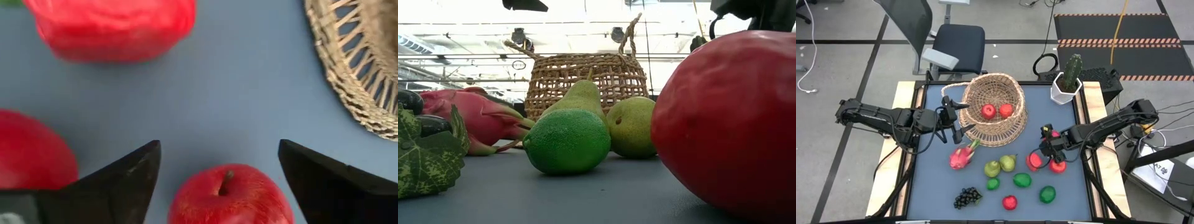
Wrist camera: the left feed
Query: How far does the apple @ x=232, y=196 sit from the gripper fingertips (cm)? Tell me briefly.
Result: Measured from the fingertips, the apple @ x=232, y=196 is 3.2 cm away.
